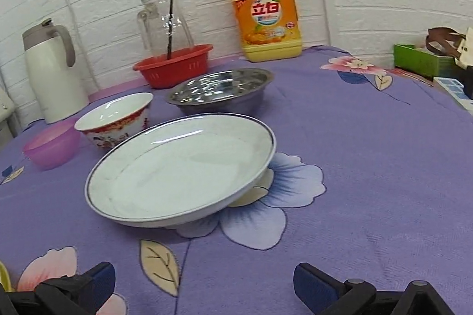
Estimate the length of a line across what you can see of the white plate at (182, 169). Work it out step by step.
True span ≈ 16.7 cm
Edge pixels: (86, 200), (275, 141)
Apparent span = sqrt((275 - 86)^2 + (200 - 141)^2) = 198 px
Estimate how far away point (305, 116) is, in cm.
33.5
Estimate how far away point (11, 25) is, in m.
0.612
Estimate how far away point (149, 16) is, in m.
0.532
